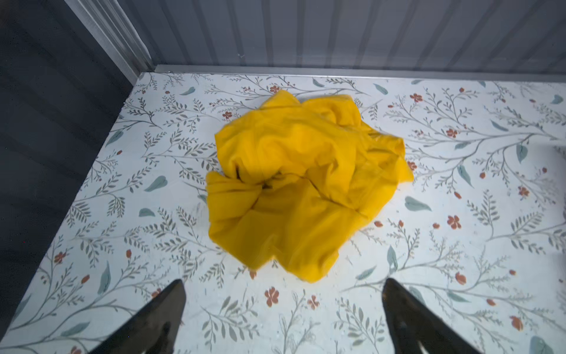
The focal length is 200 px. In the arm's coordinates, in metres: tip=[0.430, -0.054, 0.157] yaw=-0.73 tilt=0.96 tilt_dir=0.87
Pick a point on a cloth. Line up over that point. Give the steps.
Cloth: pixel (315, 172)
Where the gripper would land: (287, 291)
Error right in the image ≈ 0.034 m
Error up in the image ≈ 0.109 m
Image right, in the arm's axes = (cos(yaw), sin(yaw)) = (cos(-0.73), sin(-0.73)) = (0.745, -0.667)
Image up, in the arm's axes = (-sin(yaw), cos(yaw)) = (0.667, 0.745)
Move = error right * image right + error up * image up = 0.034 * (0.745, -0.667) + 0.109 * (0.667, 0.745) = (0.098, 0.059) m
Goal = tip + move = (0.430, -0.054) + (0.098, 0.059) = (0.528, 0.005) m
Length of the move = sqrt(0.098^2 + 0.059^2) = 0.114 m
Lined up to begin with (within 0.02 m)? 0.114 >= 0.02, so no
